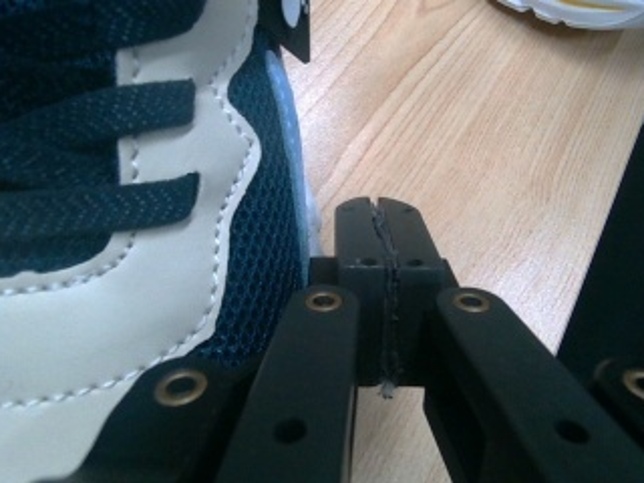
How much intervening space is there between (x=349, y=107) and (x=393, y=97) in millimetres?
18

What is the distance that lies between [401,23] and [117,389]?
15.5 centimetres

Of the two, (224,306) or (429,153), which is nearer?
(224,306)

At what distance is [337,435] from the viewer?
0.049m

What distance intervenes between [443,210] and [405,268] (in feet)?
0.223

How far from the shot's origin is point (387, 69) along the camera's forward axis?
0.157 m

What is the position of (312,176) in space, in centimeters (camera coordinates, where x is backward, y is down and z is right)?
(-13.6, -2.0, -0.3)

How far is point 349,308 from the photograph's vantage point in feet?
0.234

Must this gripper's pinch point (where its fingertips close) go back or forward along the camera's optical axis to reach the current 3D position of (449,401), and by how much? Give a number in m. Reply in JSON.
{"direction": "back", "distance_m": 0.040}

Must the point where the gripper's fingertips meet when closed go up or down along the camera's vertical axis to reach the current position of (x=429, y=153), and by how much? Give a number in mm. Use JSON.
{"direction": "up", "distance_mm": 32}

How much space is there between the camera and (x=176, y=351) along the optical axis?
3.41 inches

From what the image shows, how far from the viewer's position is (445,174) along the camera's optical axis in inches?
5.76

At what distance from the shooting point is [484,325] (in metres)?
0.067

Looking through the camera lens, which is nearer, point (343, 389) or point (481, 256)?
point (343, 389)

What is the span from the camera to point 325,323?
0.068 m

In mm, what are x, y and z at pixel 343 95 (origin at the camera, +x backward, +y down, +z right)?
(-149, -50, 7)

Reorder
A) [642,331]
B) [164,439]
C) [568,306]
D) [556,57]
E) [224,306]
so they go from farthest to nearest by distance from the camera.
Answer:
[642,331] > [556,57] > [568,306] > [224,306] > [164,439]

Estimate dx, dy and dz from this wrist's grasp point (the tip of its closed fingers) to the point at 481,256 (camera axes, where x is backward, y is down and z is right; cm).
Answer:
(-2.7, 0.3, 3.6)

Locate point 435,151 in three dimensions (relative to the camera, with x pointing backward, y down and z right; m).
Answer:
(-0.148, -0.031, 0.039)

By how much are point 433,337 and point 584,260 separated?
0.101 m

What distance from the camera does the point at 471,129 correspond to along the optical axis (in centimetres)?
15.5

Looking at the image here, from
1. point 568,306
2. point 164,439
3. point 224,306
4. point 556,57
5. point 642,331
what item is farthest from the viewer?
point 642,331

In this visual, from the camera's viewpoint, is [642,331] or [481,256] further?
[642,331]

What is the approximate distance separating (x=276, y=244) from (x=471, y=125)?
0.101 metres

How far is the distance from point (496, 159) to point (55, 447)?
0.148 metres

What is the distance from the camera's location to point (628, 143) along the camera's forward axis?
0.168 m

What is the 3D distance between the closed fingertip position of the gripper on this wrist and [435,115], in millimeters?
68
